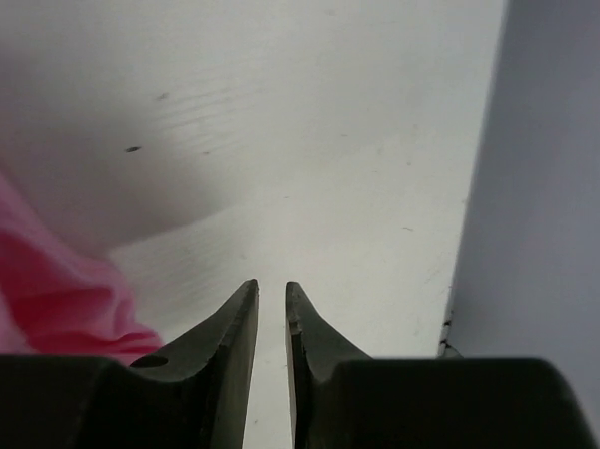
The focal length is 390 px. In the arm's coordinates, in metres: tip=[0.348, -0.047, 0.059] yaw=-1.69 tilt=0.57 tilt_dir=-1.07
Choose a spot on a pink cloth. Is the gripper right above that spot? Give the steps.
Pink cloth: pixel (38, 298)
Spot straight below the gripper: (226, 232)
Offset right in the image: about -0.078 m
Offset up in the image: about 0.003 m
Image right, in the arm's axes = (cos(yaw), sin(yaw)) = (cos(-1.69), sin(-1.69)) = (-0.119, -0.993)
Image up, in the arm's axes = (-sin(yaw), cos(yaw)) = (0.993, -0.119)
Move = offset right * image right + offset up * image up = -0.078 * (-0.119, -0.993) + 0.003 * (0.993, -0.119) = (0.012, 0.077) m
New position = tip + move = (0.348, -0.047) + (0.012, 0.077) = (0.360, 0.030) m
Distance to move = sqrt(0.012^2 + 0.077^2) = 0.078 m
Lined up (within 0.02 m)? 0.078 >= 0.02, so no
